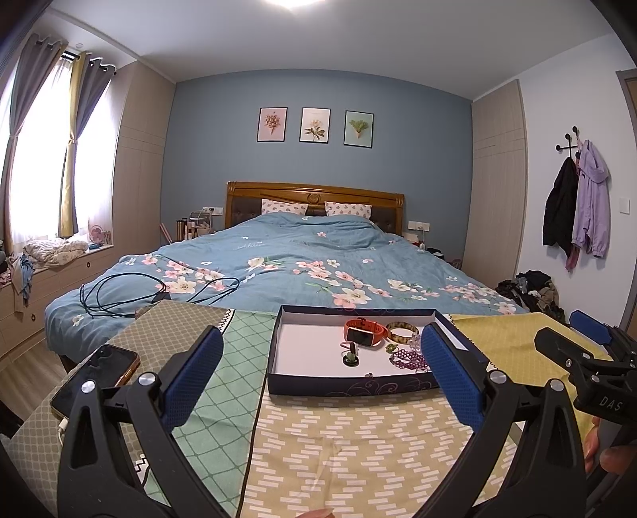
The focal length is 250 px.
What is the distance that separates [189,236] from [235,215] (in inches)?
20.89

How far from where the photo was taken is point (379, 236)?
6.443 feet

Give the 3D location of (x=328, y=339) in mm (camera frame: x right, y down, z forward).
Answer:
(12, 131, 374)

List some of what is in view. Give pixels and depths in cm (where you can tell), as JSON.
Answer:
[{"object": "phone", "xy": [96, 379]}, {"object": "small green ring", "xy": [351, 358]}, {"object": "bed", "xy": [299, 263], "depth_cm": 92.4}, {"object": "shallow dark blue box", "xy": [350, 385], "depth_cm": 24.5}, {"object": "patchwork cloth", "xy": [350, 446], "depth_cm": 17.8}, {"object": "tortoiseshell bangle", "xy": [403, 332]}]

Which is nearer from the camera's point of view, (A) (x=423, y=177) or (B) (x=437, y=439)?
(B) (x=437, y=439)

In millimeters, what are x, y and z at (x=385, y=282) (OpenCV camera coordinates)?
(269, 107, 1008)

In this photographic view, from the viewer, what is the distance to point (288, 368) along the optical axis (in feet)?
0.96

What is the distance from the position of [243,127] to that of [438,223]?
2.34 meters

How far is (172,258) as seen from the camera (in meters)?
1.01

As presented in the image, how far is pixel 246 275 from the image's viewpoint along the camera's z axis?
0.84 m

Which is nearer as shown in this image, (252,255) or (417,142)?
(252,255)

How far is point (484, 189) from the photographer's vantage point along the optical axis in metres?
2.10

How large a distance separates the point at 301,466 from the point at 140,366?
0.23 meters

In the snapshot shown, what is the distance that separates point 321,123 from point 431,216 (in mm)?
1520

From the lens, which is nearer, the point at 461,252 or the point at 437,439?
the point at 437,439

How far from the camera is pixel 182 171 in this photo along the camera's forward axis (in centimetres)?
234.6

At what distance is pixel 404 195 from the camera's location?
7.872ft

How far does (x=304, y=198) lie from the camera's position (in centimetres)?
232.1
